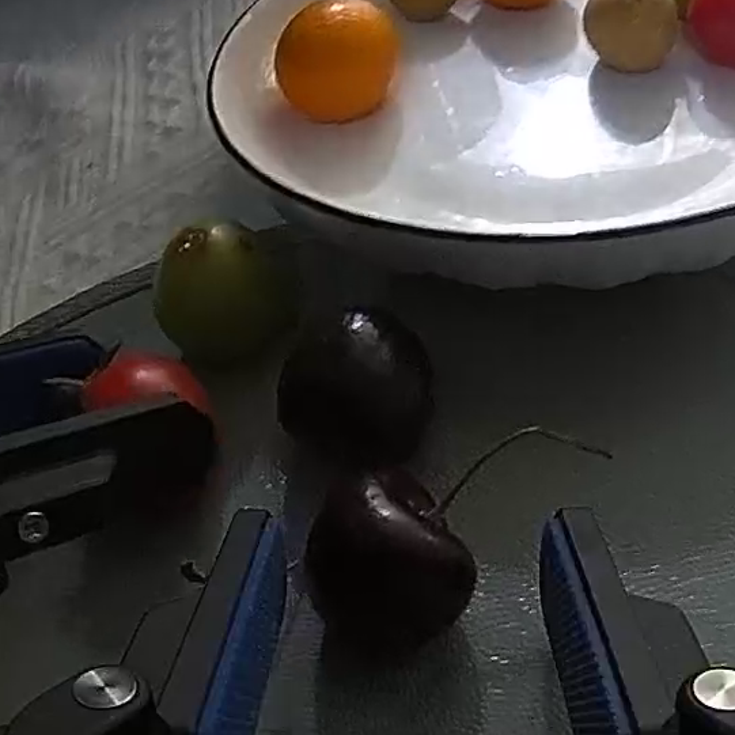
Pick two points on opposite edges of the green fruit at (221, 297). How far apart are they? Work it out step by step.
Actual size ≈ 2.9 cm
Opposite edges: (168, 242), (266, 344)
Apparent size = √((266 − 168)² + (344 − 242)²) = 141 px
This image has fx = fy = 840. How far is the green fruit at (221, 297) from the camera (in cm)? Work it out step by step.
Distance from the camera = focal length × actual size ÷ apparent size = 840 × 2.9 ÷ 141 = 17.3 cm
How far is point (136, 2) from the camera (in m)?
0.322
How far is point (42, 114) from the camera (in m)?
0.270
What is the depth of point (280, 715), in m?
0.124
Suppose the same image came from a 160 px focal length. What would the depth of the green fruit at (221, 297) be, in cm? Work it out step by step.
Distance from the camera = focal length × actual size ÷ apparent size = 160 × 2.9 ÷ 141 = 3.3 cm
